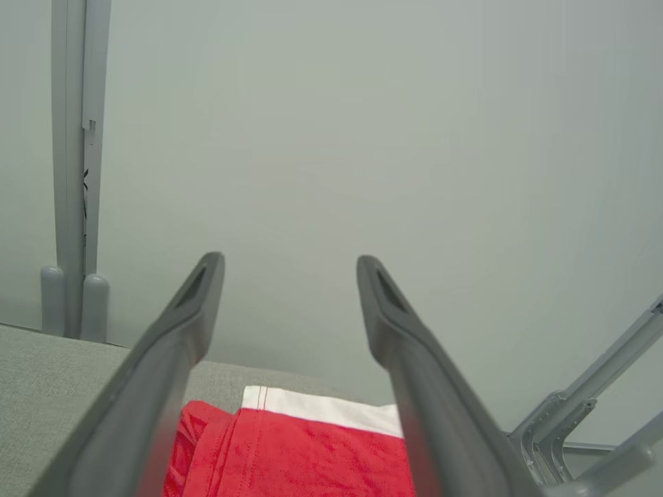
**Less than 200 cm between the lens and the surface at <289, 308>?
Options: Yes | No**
Yes

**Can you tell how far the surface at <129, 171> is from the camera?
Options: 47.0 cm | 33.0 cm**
47.0 cm

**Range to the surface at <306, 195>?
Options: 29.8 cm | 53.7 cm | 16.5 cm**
53.7 cm

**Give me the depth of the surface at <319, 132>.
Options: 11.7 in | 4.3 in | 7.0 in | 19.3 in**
19.3 in

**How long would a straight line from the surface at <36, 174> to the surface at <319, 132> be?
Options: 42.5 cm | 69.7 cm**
42.5 cm

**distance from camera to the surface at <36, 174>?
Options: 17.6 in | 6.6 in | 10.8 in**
17.6 in

